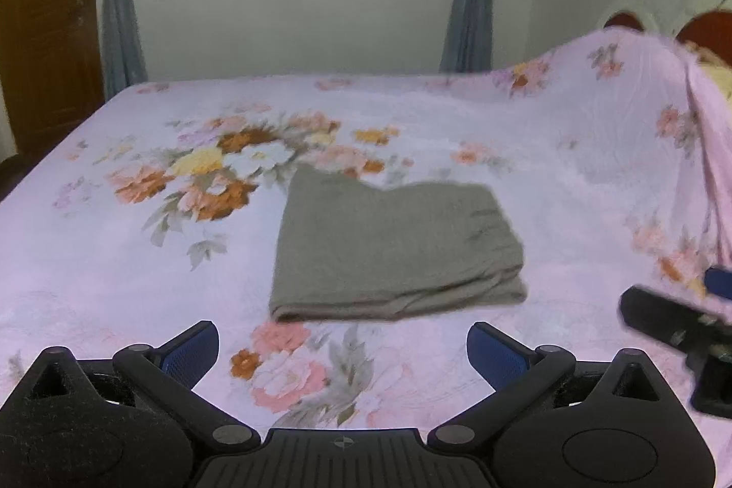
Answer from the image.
Quick question, how long is the pants? (in centimetres) Number only.

29.2

From where this photo was taken, how far away is the bed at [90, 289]? (in centimetres) Number only.

40.1

Depth estimate for the pants, please. (in centimetres) Number only.

43.2

